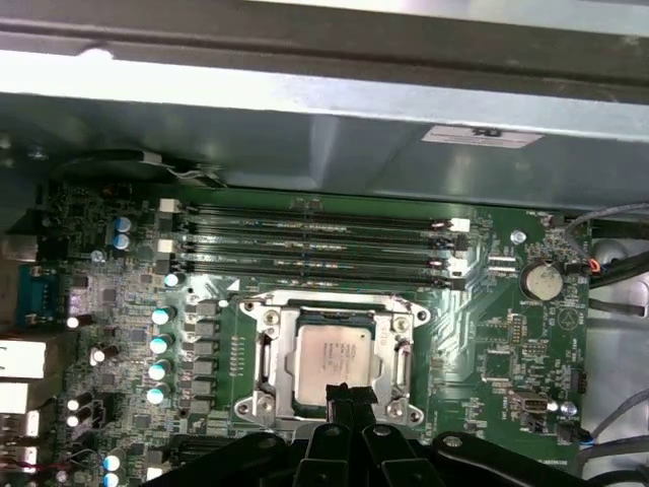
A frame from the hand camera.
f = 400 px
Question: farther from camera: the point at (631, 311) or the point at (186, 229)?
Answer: the point at (631, 311)

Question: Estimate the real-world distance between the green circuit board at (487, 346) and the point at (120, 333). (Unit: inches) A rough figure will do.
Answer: 8 inches

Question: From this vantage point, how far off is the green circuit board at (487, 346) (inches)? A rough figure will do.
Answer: 9 inches

